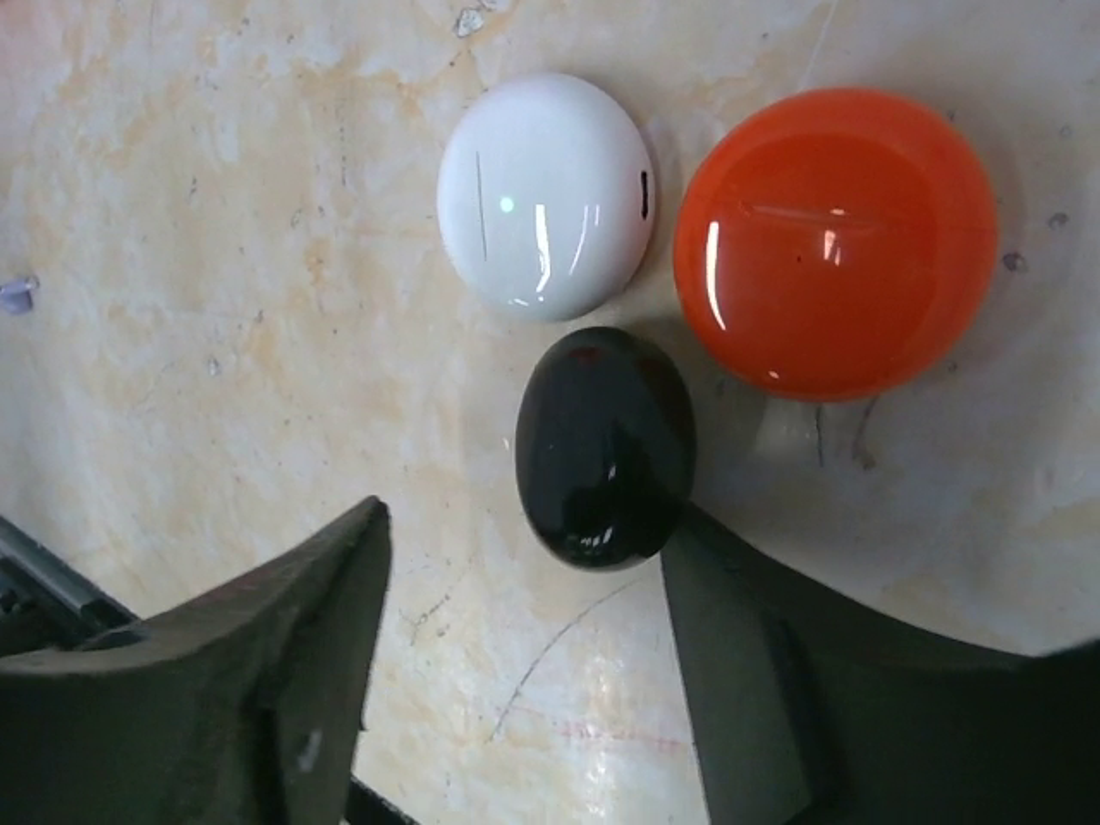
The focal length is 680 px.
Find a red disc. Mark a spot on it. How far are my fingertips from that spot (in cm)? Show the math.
Where the fingertips would meet: pixel (533, 509), depth: about 14.9 cm
Red disc: pixel (837, 224), depth: about 9.9 cm
Ahead = object depth - fingertip depth = 9.9 - 14.9 = -5.0 cm
Right of the fingertips: about 4.6 cm
Down from the fingertips: about -4.9 cm
Straight-line distance = sqrt(ahead^2 + right^2 + down^2) = sqrt((-5.0)^2 + 4.6^2 + (-4.9)^2) = 8.4 cm
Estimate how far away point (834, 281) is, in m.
0.101
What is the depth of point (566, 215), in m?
0.125
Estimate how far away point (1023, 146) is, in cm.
10.0
